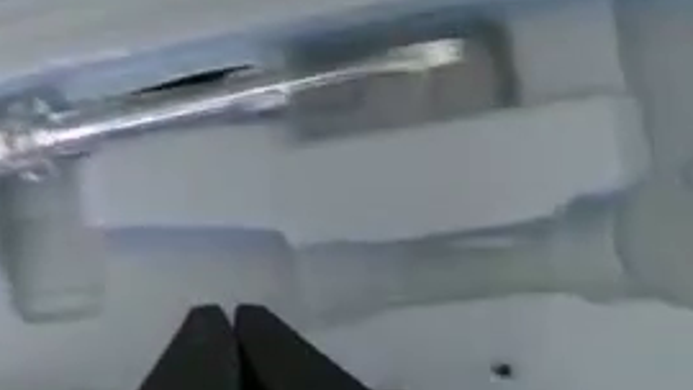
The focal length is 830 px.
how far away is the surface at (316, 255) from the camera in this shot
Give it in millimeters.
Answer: Depth: 140 mm.
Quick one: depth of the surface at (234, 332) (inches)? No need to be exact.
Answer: 4 in, roughly.
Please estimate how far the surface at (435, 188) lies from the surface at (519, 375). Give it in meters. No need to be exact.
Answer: I get 0.03 m.
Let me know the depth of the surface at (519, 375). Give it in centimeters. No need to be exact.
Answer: 14 cm.
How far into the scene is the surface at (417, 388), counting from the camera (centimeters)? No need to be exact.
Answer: Estimated at 14 cm.
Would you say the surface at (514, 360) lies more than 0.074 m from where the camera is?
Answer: yes
